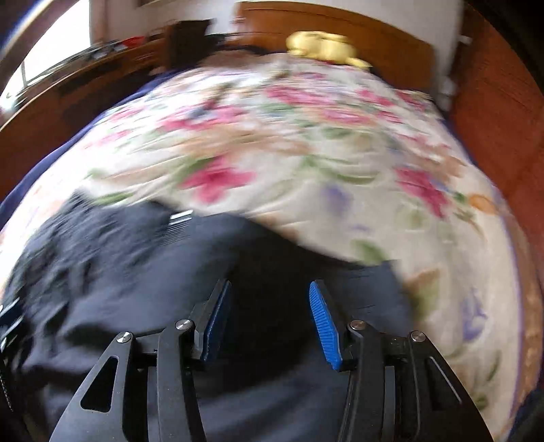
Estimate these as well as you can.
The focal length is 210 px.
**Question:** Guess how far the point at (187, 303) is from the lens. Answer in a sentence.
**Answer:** The estimated depth of the point at (187, 303) from the camera is 16.5 centimetres.

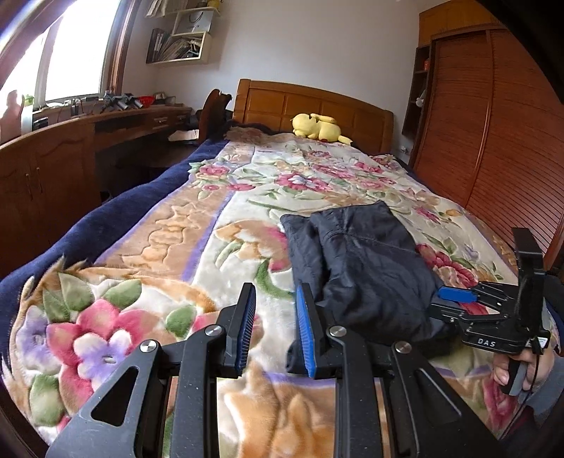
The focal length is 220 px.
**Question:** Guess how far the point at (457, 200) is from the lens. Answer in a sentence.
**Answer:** The estimated depth of the point at (457, 200) from the camera is 97.1 centimetres.

